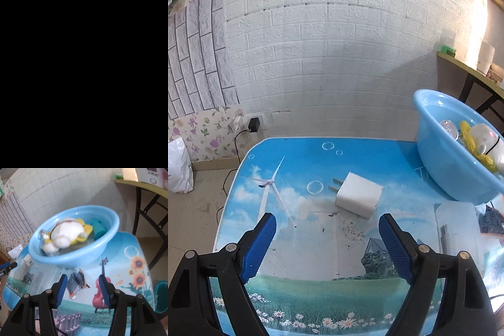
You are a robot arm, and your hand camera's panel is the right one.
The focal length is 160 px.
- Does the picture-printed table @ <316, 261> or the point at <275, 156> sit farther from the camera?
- the point at <275, 156>
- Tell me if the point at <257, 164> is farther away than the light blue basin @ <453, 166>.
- yes
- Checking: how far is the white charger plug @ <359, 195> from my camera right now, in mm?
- 168 mm
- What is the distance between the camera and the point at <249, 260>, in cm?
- 6.2 cm
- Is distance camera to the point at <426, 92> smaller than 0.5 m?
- yes
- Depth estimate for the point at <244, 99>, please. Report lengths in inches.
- 22.5 in
